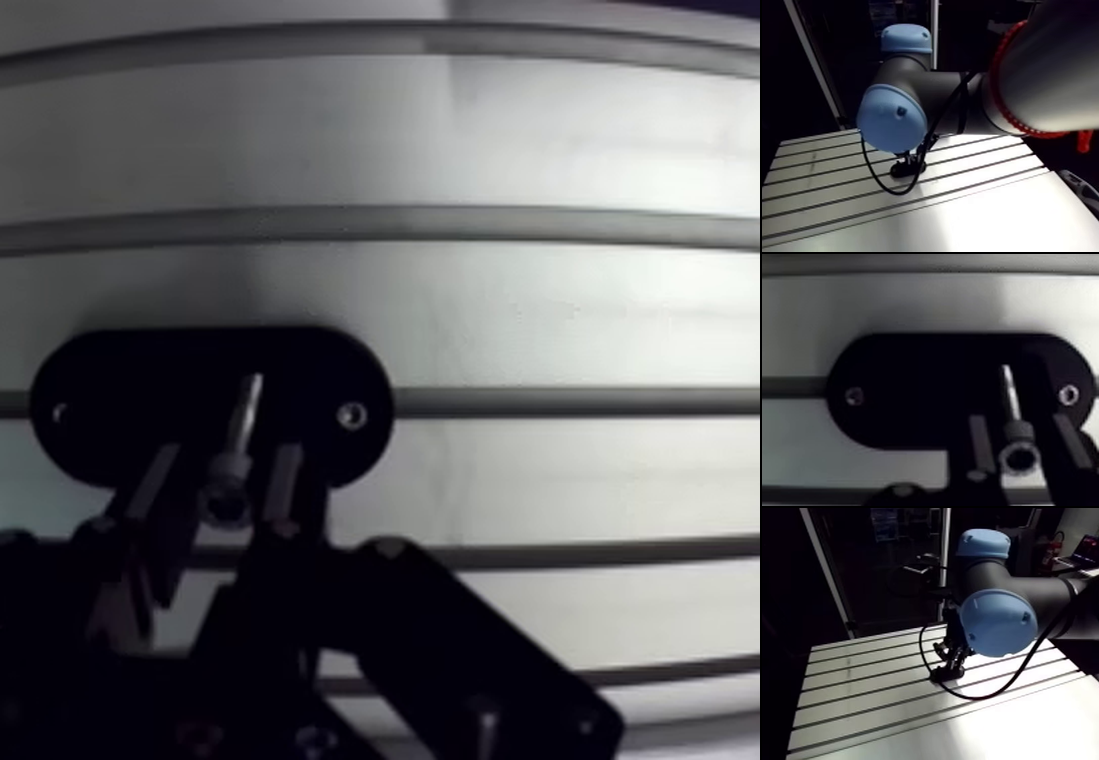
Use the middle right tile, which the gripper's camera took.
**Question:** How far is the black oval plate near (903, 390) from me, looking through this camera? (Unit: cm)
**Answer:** 21.0 cm

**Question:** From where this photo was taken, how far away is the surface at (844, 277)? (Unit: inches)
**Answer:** 8.1 in

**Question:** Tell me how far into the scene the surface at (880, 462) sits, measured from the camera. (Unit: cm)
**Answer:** 22.8 cm

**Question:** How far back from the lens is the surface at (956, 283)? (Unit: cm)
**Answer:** 20.6 cm

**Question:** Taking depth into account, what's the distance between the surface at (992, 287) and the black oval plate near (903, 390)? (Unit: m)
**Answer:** 0.052 m

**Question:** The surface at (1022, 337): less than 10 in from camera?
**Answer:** yep

